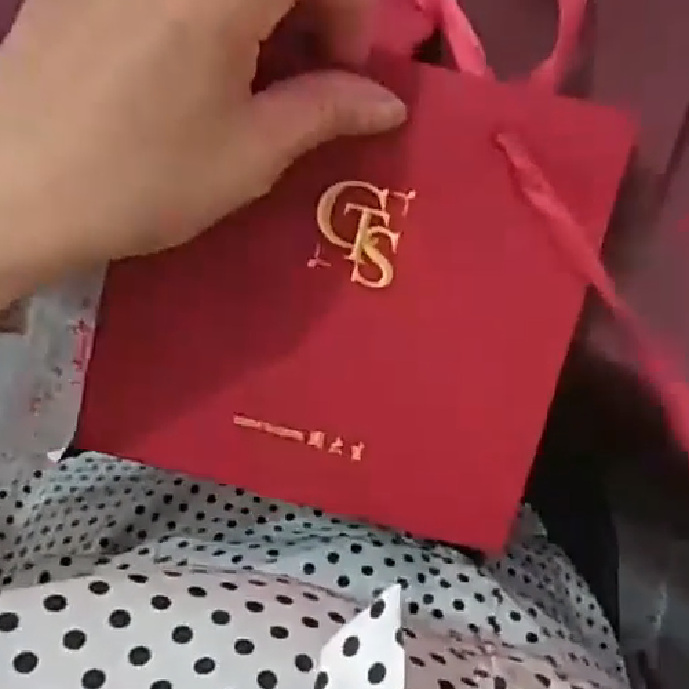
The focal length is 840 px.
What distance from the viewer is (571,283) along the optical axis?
241 millimetres

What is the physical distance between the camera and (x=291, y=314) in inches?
10.09

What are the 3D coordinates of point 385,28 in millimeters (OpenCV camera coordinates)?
(12, -95, 252)

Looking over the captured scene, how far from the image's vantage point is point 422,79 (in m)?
0.244

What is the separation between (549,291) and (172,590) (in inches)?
5.32

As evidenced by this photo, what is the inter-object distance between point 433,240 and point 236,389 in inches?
2.96

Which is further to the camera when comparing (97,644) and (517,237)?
(517,237)

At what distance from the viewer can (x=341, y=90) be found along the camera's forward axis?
229mm

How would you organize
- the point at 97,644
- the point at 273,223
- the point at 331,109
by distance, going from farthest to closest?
the point at 273,223 > the point at 331,109 > the point at 97,644

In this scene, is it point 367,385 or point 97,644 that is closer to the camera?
point 97,644

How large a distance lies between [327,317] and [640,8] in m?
0.140

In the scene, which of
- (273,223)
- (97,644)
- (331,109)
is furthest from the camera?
(273,223)

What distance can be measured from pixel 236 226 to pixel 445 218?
2.45 inches

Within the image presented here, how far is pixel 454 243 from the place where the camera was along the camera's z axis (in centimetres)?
24.7

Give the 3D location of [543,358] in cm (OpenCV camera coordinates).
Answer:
(6.0, 0.4, 24.7)

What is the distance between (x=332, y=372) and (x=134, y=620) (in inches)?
4.35

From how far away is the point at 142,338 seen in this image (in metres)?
0.253

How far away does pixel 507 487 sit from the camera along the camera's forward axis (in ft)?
0.841

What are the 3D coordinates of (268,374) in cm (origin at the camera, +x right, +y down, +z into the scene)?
(-2.3, 0.9, 25.9)

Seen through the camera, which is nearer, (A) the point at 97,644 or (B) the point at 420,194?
(A) the point at 97,644

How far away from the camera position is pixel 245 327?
0.842 feet

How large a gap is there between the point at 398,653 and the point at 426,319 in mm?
118

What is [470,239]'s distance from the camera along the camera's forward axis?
246 millimetres
